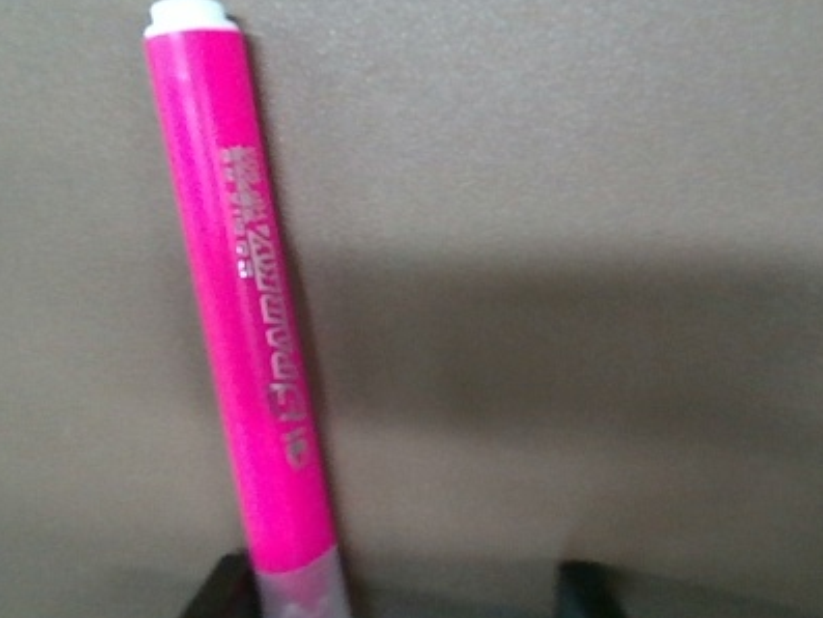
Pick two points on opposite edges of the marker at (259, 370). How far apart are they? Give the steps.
Physical size ≈ 1.5 cm
Endpoints: (215, 379), (304, 361)
Apparent size = √((304 - 215)² + (379 - 361)²) = 91 px
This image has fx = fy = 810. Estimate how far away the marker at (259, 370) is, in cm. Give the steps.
Distance = focal length × physical size / apparent size = 810 × 1.5 / 91 = 13.4 cm
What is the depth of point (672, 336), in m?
0.14
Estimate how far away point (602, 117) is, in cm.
13.1
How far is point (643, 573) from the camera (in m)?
0.15
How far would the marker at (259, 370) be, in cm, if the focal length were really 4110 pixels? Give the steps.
Distance = focal length × physical size / apparent size = 4110 × 1.5 / 91 = 67.7 cm
